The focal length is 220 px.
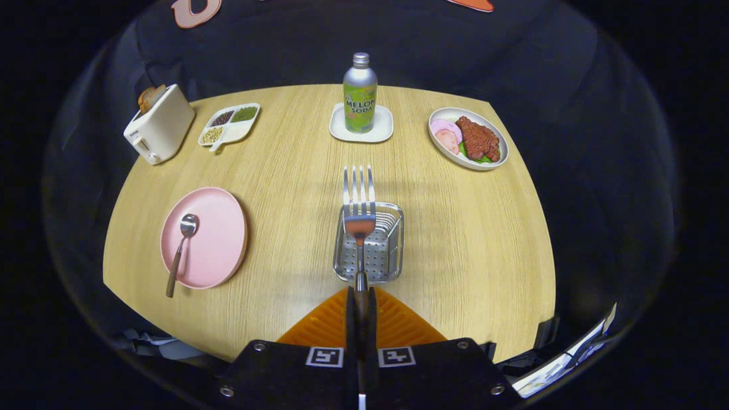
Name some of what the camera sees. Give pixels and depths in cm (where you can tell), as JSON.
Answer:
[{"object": "fork", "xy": [359, 203]}, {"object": "wire cutlery holder", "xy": [368, 243]}, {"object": "spoon", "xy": [181, 245], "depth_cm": 30.2}, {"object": "white toaster", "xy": [159, 124]}, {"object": "soda bottle", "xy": [359, 93], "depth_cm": 33.8}, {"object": "divided snack dish", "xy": [229, 124], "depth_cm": 44.8}]

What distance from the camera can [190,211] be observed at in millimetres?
336

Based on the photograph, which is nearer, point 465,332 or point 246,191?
point 465,332

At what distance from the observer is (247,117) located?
465mm

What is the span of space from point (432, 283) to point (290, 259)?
0.23m

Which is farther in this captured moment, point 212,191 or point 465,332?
point 212,191

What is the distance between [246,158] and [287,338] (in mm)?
447

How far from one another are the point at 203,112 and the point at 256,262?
1.985 feet

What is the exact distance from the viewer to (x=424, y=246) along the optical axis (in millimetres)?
334

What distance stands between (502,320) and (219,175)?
63.3cm

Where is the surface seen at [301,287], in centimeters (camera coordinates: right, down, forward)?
(-9.5, 14.4, 30.0)

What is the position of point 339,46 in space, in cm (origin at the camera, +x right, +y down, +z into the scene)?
(-7.3, -54.3, 48.4)

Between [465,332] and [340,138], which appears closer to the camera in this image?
[465,332]

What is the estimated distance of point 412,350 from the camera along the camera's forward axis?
6.5 cm

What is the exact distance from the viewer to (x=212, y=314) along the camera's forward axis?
10.33 inches

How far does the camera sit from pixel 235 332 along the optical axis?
25.3 cm

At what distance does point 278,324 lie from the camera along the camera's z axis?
0.880 feet

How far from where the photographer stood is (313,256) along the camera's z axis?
32.5cm
